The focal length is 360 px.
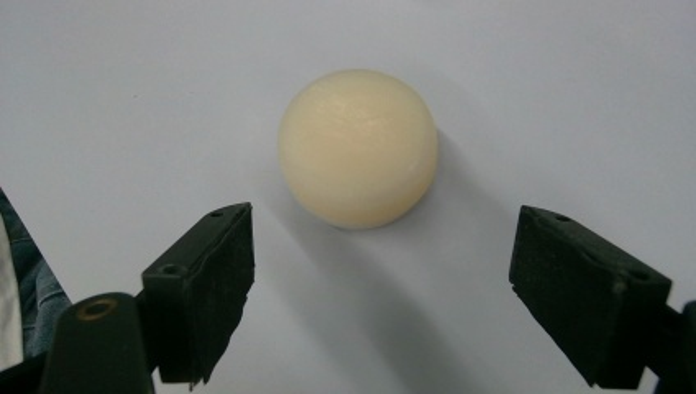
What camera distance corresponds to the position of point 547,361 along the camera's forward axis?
0.445ft

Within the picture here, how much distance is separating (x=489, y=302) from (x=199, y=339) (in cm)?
11.6

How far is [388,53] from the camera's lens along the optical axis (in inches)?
7.41

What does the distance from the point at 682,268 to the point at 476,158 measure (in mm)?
91

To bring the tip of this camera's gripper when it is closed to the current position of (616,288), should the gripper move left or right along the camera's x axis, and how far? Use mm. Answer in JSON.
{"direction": "right", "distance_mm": 39}

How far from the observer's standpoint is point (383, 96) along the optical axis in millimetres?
140

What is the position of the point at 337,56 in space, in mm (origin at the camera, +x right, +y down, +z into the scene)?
(-5, -75, 190)

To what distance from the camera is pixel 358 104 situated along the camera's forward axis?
0.457 feet

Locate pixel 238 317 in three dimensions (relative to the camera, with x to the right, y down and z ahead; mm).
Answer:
(-26, 29, 84)

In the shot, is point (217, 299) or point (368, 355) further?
point (368, 355)

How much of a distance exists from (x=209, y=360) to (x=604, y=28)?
0.23 m

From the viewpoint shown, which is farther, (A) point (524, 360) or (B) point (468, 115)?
(B) point (468, 115)

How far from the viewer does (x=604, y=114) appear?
168mm

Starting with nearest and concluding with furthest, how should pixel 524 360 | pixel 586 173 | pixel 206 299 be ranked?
pixel 206 299, pixel 524 360, pixel 586 173

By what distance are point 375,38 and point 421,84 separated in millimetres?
38

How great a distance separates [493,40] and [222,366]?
20.2 centimetres

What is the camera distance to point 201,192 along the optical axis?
0.17m

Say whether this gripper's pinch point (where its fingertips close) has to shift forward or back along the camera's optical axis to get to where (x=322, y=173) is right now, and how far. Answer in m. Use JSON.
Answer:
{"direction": "forward", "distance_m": 0.022}

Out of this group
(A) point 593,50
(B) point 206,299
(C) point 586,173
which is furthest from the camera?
(A) point 593,50

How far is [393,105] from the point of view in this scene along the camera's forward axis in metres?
0.14

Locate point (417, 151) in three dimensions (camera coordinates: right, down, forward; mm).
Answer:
(27, -17, 135)

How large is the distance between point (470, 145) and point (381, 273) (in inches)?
2.88

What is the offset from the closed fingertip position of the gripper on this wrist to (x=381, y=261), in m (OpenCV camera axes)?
(0.006, 0.021, 0.041)

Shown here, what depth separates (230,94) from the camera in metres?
0.19

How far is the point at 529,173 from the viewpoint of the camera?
0.527ft

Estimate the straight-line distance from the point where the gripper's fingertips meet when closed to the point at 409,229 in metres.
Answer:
0.05
